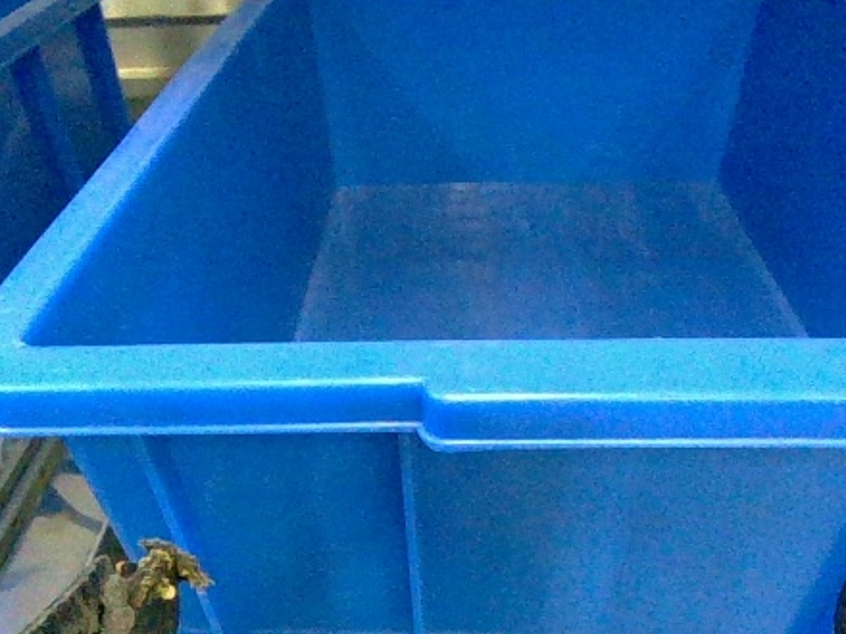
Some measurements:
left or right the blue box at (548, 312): right
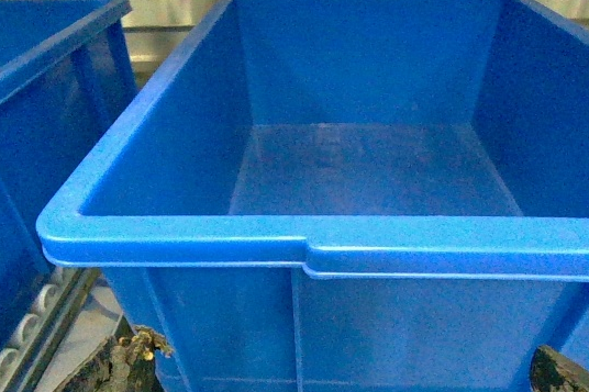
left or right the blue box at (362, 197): right
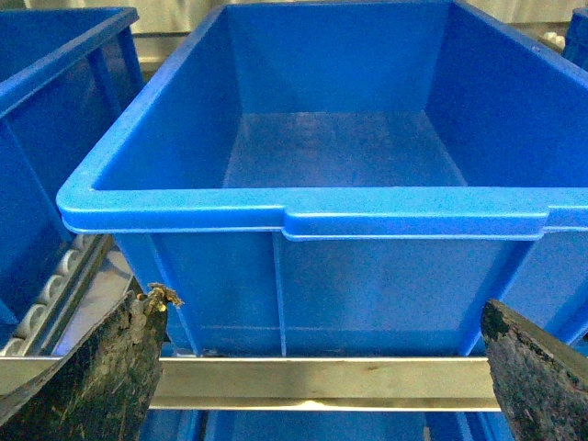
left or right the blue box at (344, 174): right
